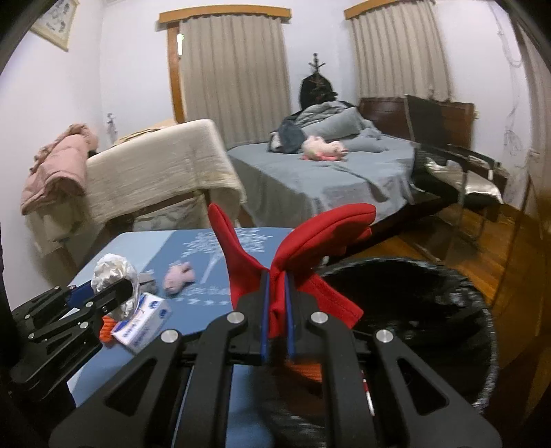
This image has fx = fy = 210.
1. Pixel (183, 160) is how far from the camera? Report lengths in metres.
approx. 0.737 m
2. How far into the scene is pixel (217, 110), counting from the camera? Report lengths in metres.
approx. 2.346 m
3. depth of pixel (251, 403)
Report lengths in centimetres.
approx. 17.8 cm
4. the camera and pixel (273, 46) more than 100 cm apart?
yes
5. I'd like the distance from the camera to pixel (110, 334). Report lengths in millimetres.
approx. 225 mm
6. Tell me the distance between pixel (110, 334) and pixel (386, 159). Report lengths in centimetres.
approx. 155.6 cm
